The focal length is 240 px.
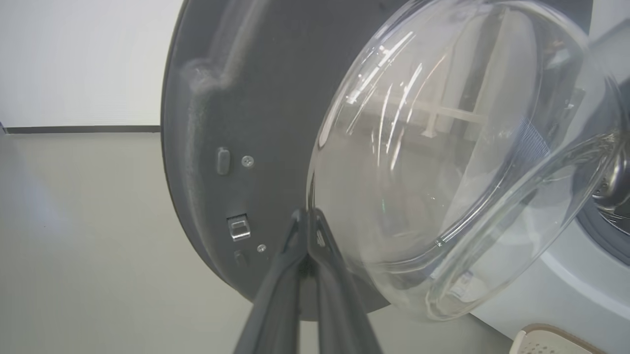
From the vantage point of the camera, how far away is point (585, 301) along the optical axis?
374mm

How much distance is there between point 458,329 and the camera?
0.51 meters

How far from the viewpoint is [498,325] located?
502 millimetres

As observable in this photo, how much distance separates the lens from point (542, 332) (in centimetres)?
41.5

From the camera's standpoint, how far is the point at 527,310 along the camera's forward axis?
45.4 cm

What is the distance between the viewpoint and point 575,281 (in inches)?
14.83

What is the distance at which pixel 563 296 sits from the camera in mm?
397
